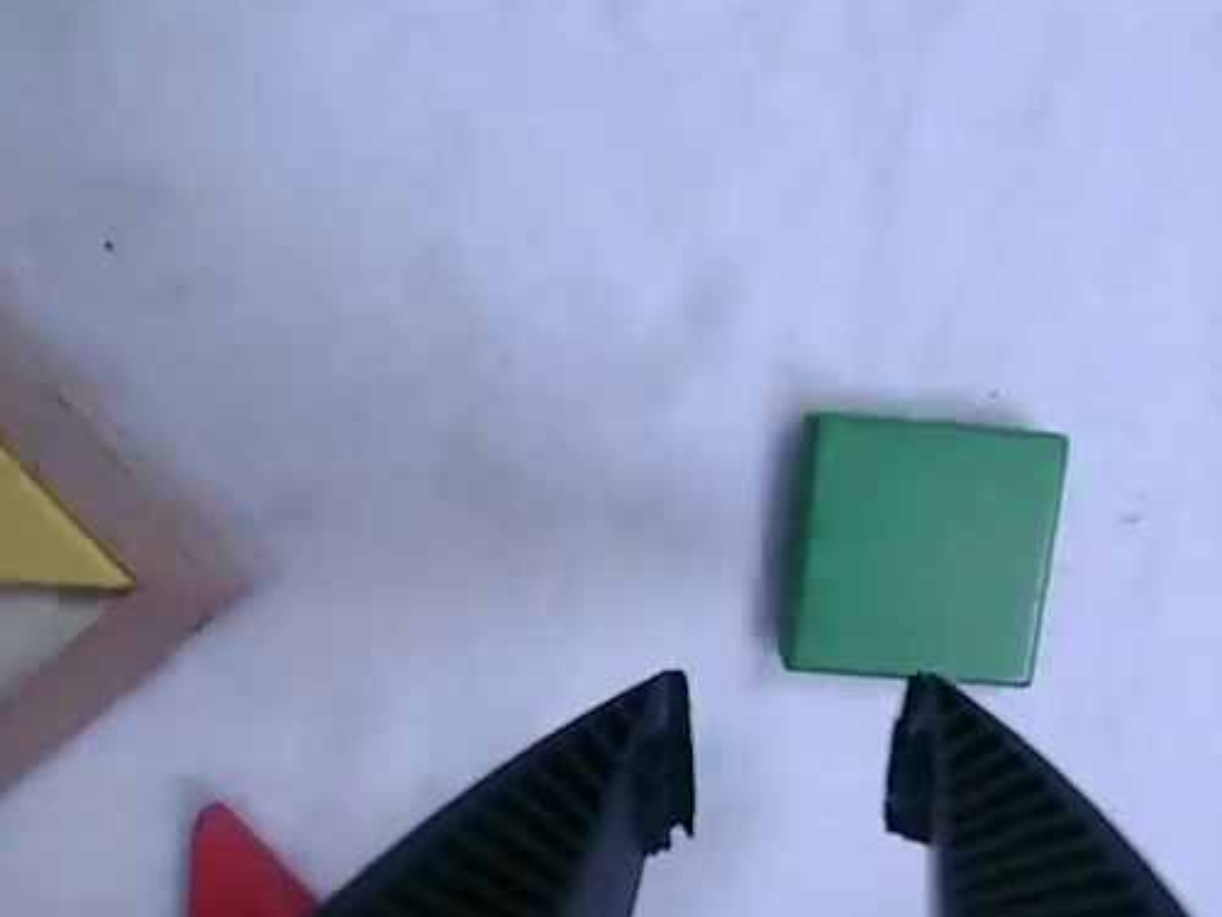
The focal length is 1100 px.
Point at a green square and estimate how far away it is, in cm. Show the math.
Pixel: (930, 547)
Endpoints: (788, 538), (1050, 560)
Size in the image = √((1050 - 788)² + (560 - 538)²) = 263 px
Actual size ≈ 3.5 cm
Distance = focal length · actual size / size in the image = 1100 · 3.5 / 263 = 14.6 cm
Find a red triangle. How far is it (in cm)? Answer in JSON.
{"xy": [237, 901], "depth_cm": 15.2}
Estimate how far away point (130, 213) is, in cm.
13.9
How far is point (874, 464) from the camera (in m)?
0.143
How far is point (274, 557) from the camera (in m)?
0.149
